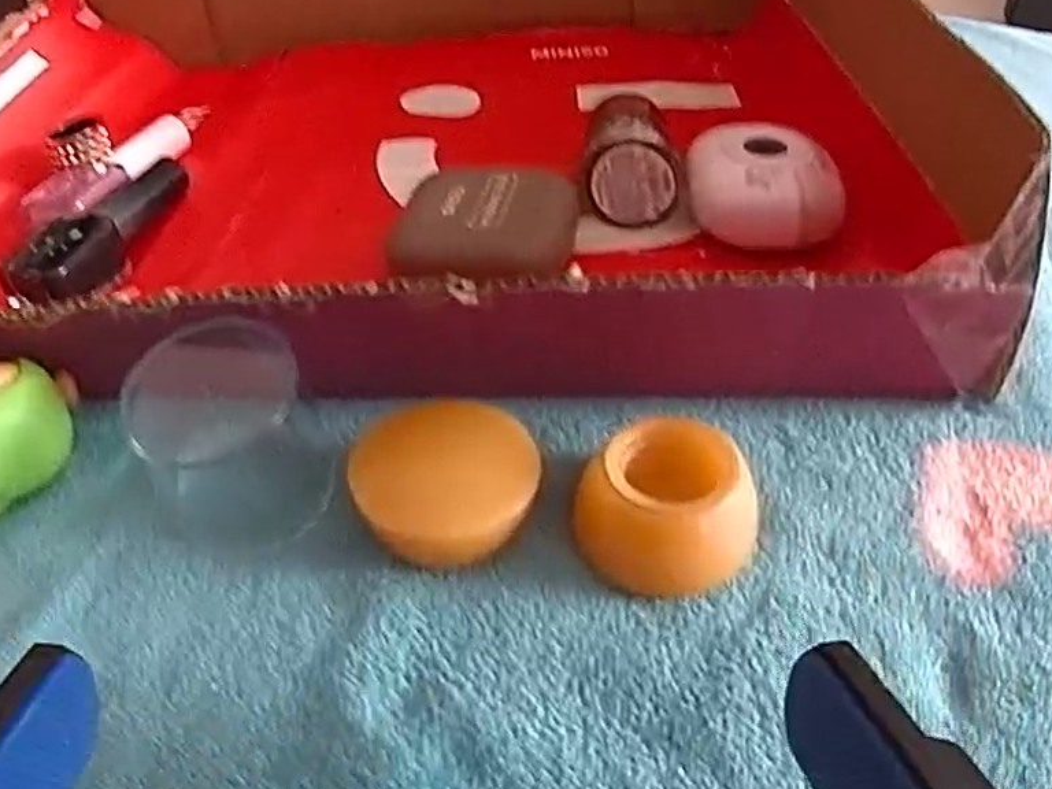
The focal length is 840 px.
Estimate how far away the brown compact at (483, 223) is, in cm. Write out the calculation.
Physical size ≈ 4.8 cm
Edges: (397, 223), (577, 223)
Size in pixels = 577 − 397 = 180 px
Depth = focal length × physical size ÷ size in pixels = 840 × 4.8 ÷ 180 = 22.4 cm
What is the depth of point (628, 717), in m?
0.14
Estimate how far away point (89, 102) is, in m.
0.35
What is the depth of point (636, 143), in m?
0.22
